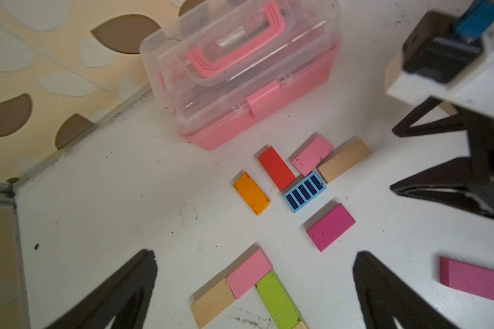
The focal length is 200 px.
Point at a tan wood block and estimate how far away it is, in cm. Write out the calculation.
Location: (344, 161)
Edge pixels: (321, 175), (365, 144)
Apparent size = √((365 - 321)² + (175 - 144)²) = 54 px
True size ≈ 7.6 cm
Distance from the camera = focal length · true size / apparent size = 200 · 7.6 / 54 = 28.1 cm
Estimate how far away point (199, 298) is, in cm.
27.4
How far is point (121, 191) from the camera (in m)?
0.37
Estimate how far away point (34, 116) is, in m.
0.38
